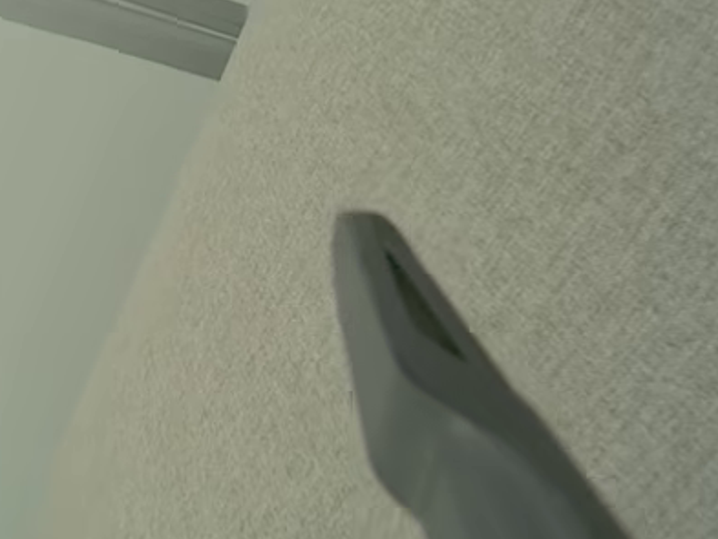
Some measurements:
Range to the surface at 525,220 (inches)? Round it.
9 in
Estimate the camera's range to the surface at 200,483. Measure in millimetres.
328 mm
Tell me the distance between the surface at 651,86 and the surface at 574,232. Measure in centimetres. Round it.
3 cm
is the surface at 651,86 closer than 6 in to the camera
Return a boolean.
False
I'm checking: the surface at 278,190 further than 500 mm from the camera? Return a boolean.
False
